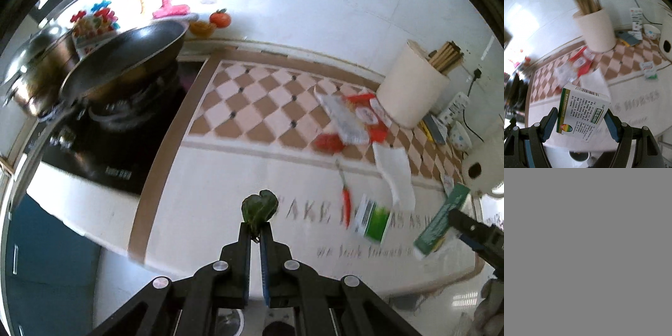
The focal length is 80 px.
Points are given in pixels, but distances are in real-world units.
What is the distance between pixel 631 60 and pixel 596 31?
0.185 m

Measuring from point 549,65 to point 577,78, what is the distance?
0.266 metres

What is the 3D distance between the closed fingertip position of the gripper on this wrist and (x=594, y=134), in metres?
0.160

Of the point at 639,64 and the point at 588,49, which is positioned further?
the point at 588,49

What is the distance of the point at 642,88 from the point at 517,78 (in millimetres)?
694

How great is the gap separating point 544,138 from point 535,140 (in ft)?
0.050

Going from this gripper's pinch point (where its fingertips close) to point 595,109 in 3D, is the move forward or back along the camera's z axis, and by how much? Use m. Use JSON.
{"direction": "back", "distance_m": 0.031}

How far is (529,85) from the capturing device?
1.526 feet

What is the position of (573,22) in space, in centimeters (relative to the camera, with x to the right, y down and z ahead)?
(-7.0, -33.4, 32.8)

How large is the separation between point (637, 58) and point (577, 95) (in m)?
0.323

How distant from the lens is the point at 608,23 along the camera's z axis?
9.10 inches

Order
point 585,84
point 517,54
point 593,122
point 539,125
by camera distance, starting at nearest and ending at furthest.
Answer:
point 539,125
point 593,122
point 585,84
point 517,54

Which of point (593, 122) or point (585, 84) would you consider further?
point (585, 84)

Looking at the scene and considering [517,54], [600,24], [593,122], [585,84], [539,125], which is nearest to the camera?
[539,125]

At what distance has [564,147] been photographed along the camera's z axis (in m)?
0.224

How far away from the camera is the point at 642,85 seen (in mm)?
236

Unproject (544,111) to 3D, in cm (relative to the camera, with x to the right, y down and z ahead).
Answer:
(-20.8, 13.4, 32.6)

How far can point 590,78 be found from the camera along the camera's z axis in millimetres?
321

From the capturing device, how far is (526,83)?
492 millimetres

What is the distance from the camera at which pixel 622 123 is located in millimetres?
72

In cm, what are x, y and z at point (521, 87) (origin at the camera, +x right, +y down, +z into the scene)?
(-46.6, 1.8, 40.8)

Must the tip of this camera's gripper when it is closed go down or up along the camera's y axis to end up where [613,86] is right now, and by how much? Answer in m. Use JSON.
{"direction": "up", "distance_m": 0.035}

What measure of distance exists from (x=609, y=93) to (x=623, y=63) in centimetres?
14.1

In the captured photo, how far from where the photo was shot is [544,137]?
0.054 meters

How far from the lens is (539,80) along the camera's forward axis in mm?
449

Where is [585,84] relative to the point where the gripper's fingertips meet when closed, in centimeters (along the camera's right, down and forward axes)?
(0.0, -4.1, 18.8)

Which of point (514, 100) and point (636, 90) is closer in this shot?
point (636, 90)
